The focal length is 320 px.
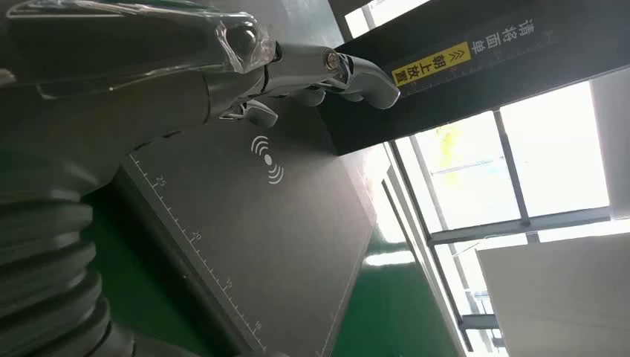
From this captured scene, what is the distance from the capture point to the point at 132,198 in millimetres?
201

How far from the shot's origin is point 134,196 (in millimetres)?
202

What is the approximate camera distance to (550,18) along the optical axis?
0.312 meters

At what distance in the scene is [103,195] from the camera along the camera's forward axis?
0.198 m

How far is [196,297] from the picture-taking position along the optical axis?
22.1 centimetres
